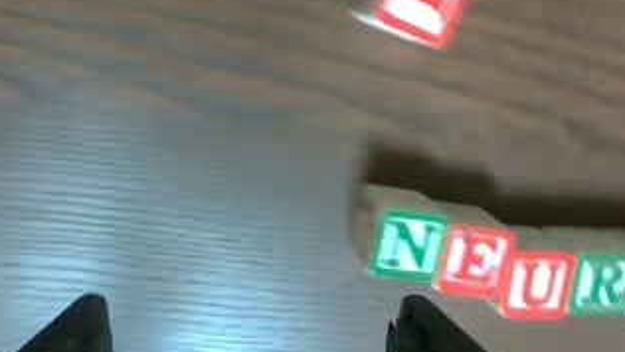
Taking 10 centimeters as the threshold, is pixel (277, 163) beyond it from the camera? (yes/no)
Yes
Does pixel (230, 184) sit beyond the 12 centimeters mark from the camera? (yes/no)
Yes
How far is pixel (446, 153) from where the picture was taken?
29.8 centimeters
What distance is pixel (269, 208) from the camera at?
28.8 centimeters
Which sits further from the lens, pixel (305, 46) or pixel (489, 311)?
Pixel (489, 311)
